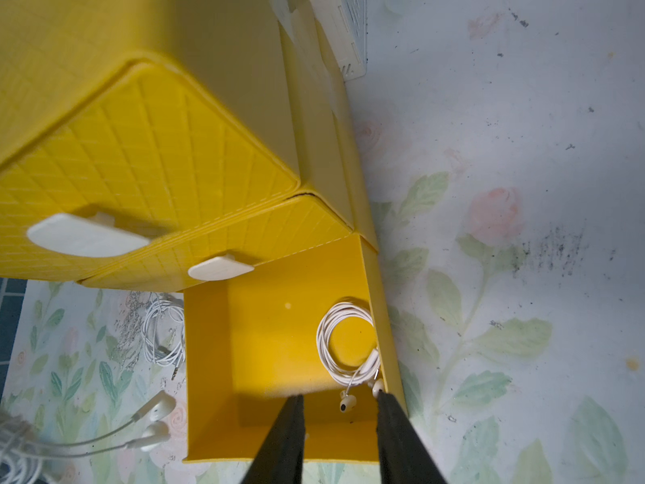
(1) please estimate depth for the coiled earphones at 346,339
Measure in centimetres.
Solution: 25.6
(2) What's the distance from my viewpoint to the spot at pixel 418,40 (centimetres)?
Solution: 29.7
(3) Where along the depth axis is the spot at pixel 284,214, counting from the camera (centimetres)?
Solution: 14.2
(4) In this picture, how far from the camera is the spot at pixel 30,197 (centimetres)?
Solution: 10.1
